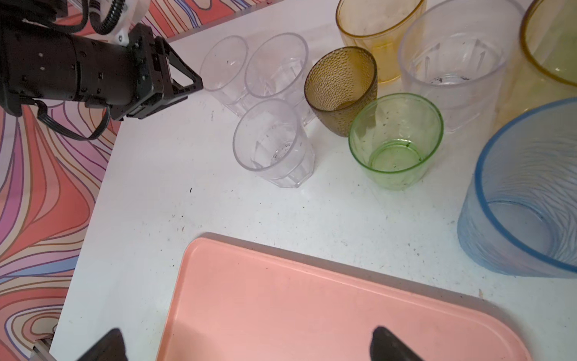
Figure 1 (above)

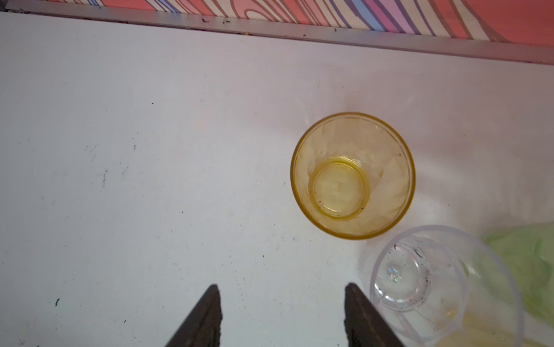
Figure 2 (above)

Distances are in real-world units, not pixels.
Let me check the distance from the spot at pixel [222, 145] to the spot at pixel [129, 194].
~12.6 cm.
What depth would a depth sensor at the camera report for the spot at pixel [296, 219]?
~25.3 cm.
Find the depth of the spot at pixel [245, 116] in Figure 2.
~28.4 cm.
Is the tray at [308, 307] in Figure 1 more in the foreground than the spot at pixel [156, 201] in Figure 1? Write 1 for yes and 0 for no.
1
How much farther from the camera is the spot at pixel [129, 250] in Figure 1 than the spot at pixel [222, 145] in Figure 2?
16.1 cm.
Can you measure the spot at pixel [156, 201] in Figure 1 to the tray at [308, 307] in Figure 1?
~33.2 cm.
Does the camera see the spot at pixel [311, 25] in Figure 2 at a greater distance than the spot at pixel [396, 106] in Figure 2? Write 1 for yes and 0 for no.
1
